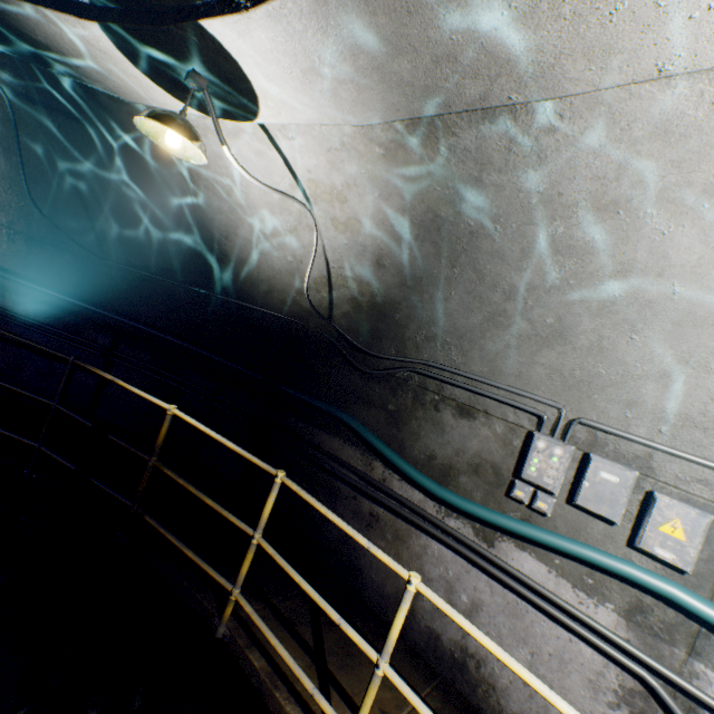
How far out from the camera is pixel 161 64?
2.56 metres

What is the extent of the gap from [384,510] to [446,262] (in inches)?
99.8

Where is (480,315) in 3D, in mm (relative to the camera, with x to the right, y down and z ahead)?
(1064, -361, 3082)

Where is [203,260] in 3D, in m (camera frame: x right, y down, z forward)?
(-2.03, -1.28, 4.73)

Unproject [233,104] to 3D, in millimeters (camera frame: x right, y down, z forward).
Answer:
(-938, -1923, 2717)

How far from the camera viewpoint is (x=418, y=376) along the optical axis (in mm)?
3668

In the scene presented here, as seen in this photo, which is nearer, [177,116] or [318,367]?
[177,116]

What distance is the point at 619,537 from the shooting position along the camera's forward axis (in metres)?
2.55

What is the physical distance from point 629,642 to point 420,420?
2.15 meters

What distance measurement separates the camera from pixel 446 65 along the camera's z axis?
171 cm

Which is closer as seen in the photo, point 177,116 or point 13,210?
point 177,116

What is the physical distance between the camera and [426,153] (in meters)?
2.47

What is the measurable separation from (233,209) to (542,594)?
4685 mm

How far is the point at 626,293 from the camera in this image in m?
2.29

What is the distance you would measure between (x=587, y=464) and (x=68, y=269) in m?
6.52

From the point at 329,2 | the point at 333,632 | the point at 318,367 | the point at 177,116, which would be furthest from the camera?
the point at 318,367

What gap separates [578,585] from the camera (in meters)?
2.65

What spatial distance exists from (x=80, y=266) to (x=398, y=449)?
5009mm

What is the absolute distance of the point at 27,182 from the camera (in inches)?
165

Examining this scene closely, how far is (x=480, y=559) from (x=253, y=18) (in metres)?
3.99

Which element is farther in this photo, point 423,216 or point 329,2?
point 423,216

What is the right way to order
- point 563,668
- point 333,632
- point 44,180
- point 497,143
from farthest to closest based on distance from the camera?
point 44,180
point 333,632
point 563,668
point 497,143

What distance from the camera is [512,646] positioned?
2820 mm
